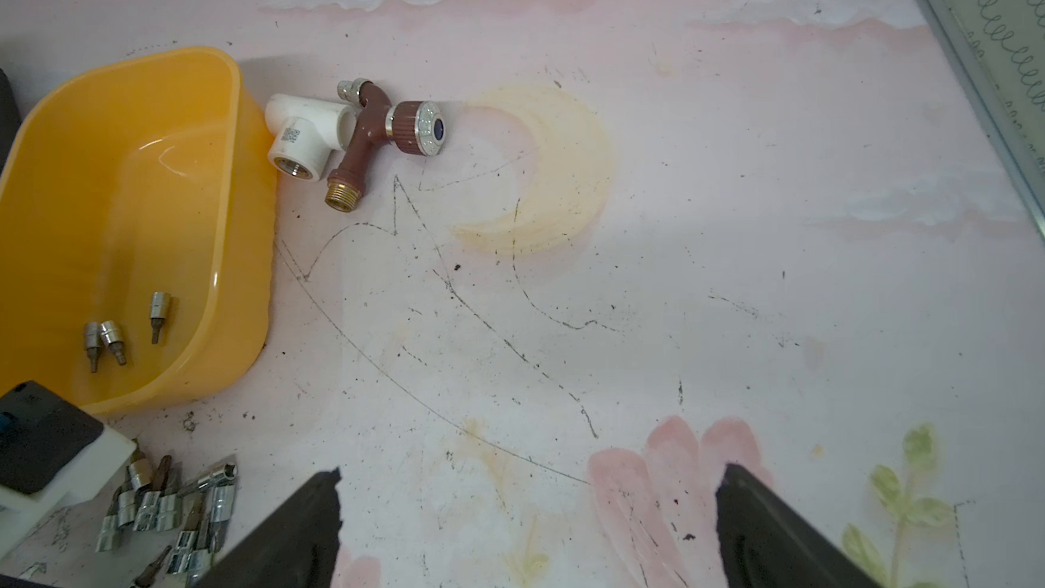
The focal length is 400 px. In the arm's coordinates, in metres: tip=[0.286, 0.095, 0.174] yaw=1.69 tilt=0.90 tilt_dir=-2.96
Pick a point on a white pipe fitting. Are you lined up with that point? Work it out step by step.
White pipe fitting: at (308, 128)
Going straight down, the gripper lands at: (547, 472)
Gap right in the image ≈ -0.176 m
Gap up in the image ≈ 0.219 m
Image right, in the arm's axes = (cos(yaw), sin(yaw)) = (cos(1.69), sin(1.69)) = (-0.119, 0.993)
Image up, in the arm's axes = (-sin(yaw), cos(yaw)) = (-0.993, -0.119)
Move = gap right × image right + gap up × image up = -0.176 × (-0.119, 0.993) + 0.219 × (-0.993, -0.119) = (-0.197, -0.201) m
Target = tip + move = (0.286, 0.095) + (-0.197, -0.201) = (0.089, -0.106) m
Length of the move = √((-0.197)² + (-0.201)²) = 0.281 m
Lined up (within 0.02 m)? 0.281 ≥ 0.02, so no
